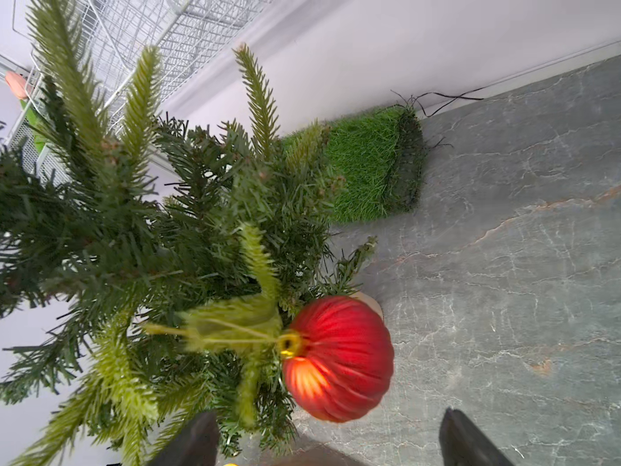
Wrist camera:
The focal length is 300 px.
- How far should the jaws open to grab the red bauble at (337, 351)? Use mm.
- Best guess: 51 millimeters.
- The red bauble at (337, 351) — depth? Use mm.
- Around 129 millimeters.
